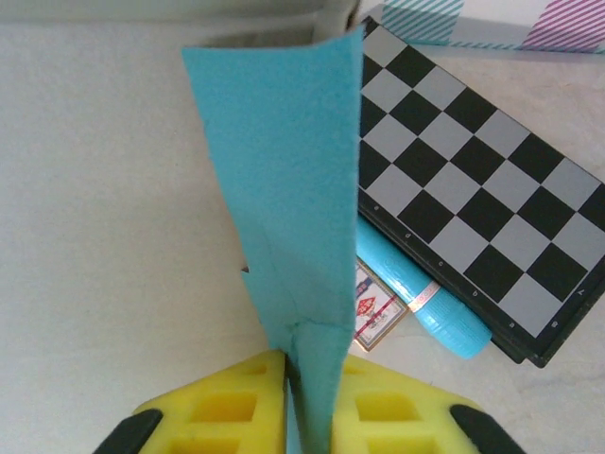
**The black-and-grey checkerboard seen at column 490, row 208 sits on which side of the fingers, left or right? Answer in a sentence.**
In this image, the black-and-grey checkerboard seen at column 490, row 208 sits on the gripper's right.

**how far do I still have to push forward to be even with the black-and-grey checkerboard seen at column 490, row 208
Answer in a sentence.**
Depth-wise, along the approach, the black-and-grey checkerboard seen at column 490, row 208 lies in front of the fingers by 25.9 centimeters.

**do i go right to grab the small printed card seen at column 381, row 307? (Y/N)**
Y

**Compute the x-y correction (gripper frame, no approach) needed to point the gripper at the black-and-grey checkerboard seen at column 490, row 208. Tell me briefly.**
You'd move 18.1 centimeters to the right and 6.7 centimeters down.

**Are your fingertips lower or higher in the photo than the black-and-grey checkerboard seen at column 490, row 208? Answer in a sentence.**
In the photo, the fingertips appear lower than the black-and-grey checkerboard seen at column 490, row 208.

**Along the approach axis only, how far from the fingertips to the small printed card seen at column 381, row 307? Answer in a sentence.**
Along the gripper's pointing direction, the small printed card seen at column 381, row 307 lies ahead of the fingertips by 22.1 centimeters.

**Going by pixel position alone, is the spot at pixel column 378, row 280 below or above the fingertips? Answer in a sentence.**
The spot at pixel column 378, row 280 appears above the fingertips in the picture.

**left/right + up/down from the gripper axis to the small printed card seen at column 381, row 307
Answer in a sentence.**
The gripper should go 7.8 centimeters to the right and 15.5 centimeters down.

